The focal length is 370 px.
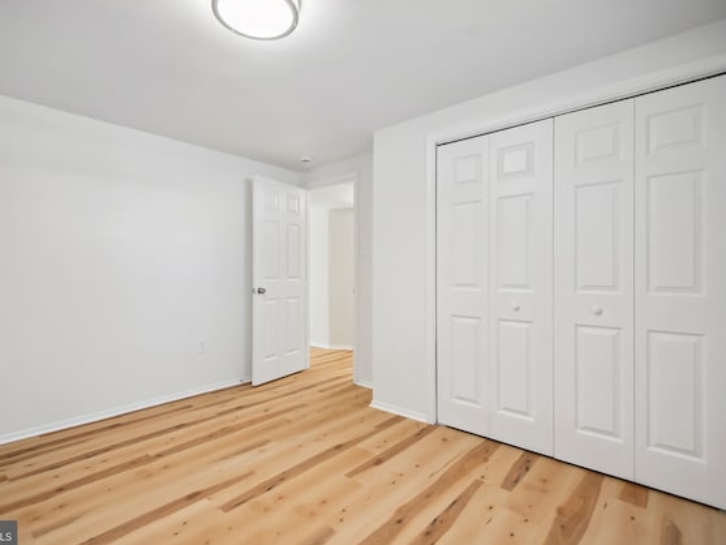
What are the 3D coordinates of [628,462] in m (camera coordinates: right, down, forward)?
(1.47, 1.05, 2.15)

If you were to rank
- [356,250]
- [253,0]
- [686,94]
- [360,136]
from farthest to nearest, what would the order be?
1. [356,250]
2. [360,136]
3. [686,94]
4. [253,0]

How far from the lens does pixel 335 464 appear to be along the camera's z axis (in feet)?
7.44

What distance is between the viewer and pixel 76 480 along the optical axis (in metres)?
2.03

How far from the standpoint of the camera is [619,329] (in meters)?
2.20

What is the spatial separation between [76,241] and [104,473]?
5.63ft

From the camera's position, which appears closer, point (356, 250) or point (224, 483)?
point (224, 483)

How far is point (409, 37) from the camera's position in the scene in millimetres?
1978

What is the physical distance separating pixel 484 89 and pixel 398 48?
2.62 feet

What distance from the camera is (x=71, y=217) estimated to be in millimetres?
2753

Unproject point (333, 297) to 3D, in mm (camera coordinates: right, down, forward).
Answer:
(-512, 418, 6186)

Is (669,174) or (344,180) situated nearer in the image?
(669,174)

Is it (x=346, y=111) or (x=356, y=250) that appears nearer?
(x=346, y=111)

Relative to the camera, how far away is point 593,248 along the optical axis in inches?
89.8

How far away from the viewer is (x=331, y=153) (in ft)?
12.7

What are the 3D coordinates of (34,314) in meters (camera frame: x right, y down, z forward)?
(-2.38, 0.30, 2.58)

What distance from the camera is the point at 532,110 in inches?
96.9

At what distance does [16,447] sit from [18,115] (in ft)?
7.55

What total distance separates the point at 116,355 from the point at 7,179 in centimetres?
150

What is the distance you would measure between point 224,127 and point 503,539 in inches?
130

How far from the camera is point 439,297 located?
2920 millimetres

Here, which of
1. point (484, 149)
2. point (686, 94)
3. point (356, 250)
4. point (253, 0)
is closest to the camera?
point (253, 0)

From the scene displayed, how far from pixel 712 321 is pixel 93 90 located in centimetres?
386
